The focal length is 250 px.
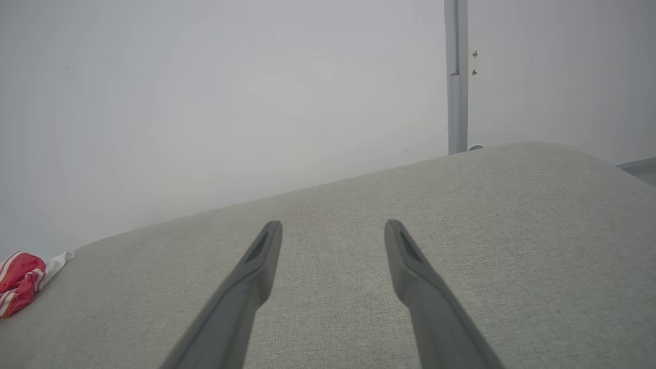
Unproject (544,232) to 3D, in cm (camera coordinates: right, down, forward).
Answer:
(22.2, 5.0, 25.2)

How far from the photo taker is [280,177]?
0.647 m

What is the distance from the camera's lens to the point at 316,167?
636 millimetres

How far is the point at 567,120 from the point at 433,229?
63.6cm

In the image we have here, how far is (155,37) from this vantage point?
49.8 centimetres

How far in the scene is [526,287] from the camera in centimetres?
20.9

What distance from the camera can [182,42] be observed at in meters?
0.503

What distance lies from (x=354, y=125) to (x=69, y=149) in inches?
27.73

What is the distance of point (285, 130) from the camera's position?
590mm

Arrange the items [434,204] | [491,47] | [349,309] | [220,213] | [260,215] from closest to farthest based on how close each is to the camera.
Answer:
1. [349,309]
2. [434,204]
3. [260,215]
4. [220,213]
5. [491,47]

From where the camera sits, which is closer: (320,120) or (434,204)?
(434,204)

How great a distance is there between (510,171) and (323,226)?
11.06 inches

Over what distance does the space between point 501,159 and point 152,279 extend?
0.547 m

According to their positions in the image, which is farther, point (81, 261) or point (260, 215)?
point (81, 261)

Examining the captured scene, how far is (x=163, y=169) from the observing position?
633 millimetres

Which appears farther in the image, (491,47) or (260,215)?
(491,47)

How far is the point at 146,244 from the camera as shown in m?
0.448

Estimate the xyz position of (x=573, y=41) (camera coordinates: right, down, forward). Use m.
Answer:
(0.560, -0.323, 0.543)

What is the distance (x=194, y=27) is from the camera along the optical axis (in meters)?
0.492

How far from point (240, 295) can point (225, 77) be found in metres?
0.562

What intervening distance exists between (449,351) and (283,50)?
0.563 m

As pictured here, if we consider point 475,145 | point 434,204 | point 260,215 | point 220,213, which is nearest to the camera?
point 434,204

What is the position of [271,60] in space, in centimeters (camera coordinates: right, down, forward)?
(-11.4, -25.4, 52.2)
